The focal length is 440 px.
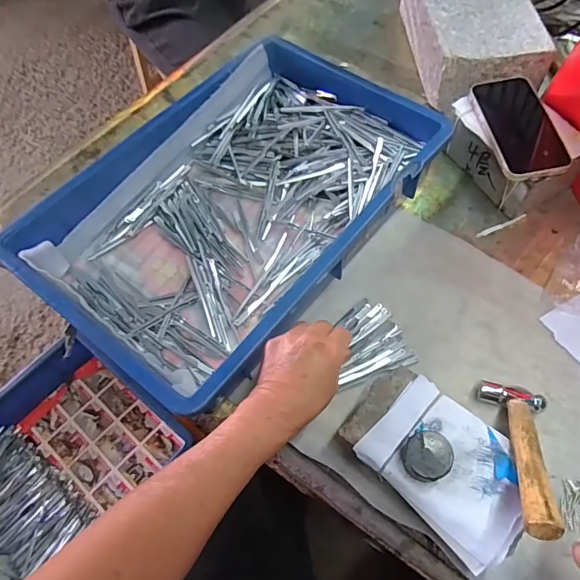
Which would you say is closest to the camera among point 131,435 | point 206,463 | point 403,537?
point 206,463

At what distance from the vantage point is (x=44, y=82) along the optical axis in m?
1.48

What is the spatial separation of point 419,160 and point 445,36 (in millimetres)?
202

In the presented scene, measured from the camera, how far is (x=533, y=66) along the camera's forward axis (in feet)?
1.77

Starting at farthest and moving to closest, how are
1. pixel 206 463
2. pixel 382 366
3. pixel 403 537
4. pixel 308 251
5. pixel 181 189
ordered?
pixel 181 189, pixel 308 251, pixel 382 366, pixel 403 537, pixel 206 463

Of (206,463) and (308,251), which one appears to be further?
(308,251)

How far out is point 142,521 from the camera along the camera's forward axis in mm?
284

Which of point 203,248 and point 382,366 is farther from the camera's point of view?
point 203,248

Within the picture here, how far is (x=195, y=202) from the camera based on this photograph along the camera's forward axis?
21.62 inches

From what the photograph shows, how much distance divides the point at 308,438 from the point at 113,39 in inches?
62.19

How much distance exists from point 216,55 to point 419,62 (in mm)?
302

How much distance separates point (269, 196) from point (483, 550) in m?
0.42

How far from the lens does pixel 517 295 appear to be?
0.46 metres

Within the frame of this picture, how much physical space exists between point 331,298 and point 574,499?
0.30 metres

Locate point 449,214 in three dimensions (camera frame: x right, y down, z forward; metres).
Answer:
(0.195, -0.089, 0.523)

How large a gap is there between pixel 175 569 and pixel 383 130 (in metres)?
0.50

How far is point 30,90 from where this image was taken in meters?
1.46

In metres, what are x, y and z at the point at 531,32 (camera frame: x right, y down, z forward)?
(0.300, -0.315, 0.547)

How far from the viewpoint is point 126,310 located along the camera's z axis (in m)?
0.48

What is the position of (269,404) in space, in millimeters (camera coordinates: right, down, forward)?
(-15, 92, 343)

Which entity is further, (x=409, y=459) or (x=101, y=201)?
(x=101, y=201)

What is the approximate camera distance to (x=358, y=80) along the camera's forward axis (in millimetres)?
543

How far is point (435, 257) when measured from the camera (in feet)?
1.62
